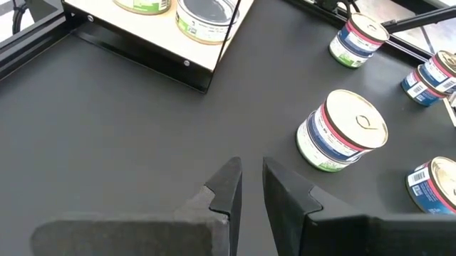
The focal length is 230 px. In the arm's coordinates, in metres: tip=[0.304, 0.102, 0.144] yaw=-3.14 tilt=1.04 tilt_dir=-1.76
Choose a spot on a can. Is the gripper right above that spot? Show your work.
Can: pixel (431, 180)
Going straight down, the gripper lands at: (194, 239)
Error right in the image ≈ 0.309 m
Error up in the image ≈ 0.087 m
Image right, in the arm's axes = (cos(yaw), sin(yaw)) = (cos(-3.14), sin(-3.14)) = (-1.000, -0.002)
Image up, in the arm's axes = (-sin(yaw), cos(yaw)) = (0.002, -1.000)
Move = error right · image right + error up · image up = 0.309 · (-1.000, -0.002) + 0.087 · (0.002, -1.000) = (-0.309, -0.088) m
New position = tip + move = (0.304, 0.102) + (-0.309, -0.088) = (-0.005, 0.014) m
Distance to move = √((-0.309)² + (-0.088)²) = 0.321 m
Lined up (within 0.02 m)? 0.321 ≥ 0.02, so no
